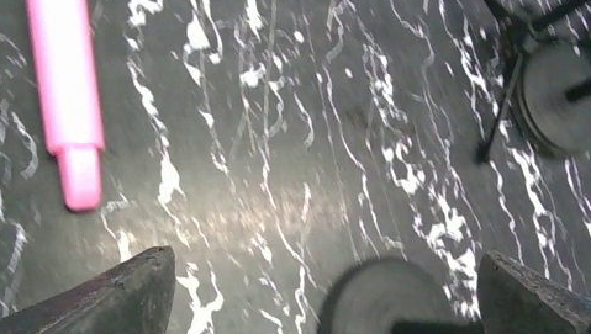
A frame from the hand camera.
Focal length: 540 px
The image puts the spot at pixel [401, 58] at a depth of 0.460 m.
Of the two, the spot at pixel [443, 128] and the spot at pixel [258, 231], the farther is the spot at pixel [443, 128].
The distance from the camera to the spot at pixel [311, 37] comes out to 0.434 m.
